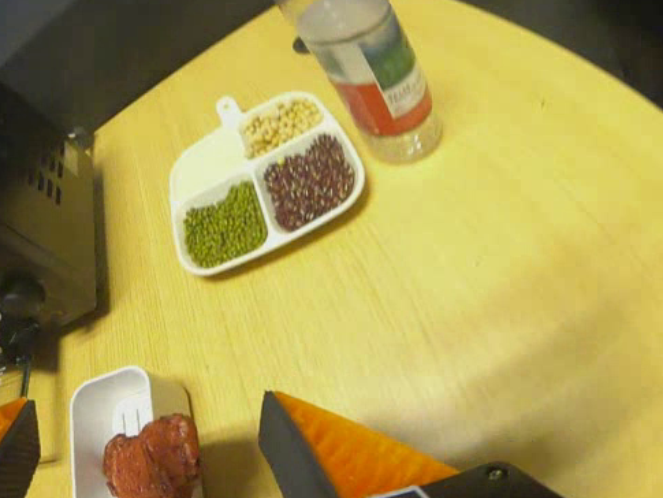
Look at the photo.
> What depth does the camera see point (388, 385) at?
about 23.9 cm
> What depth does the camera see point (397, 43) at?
about 23.6 cm
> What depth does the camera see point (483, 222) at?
about 27.1 cm
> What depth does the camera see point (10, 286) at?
about 26.1 cm
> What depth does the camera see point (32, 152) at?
about 32.2 cm
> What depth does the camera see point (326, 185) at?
about 30.9 cm
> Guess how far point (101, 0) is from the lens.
about 37.0 cm
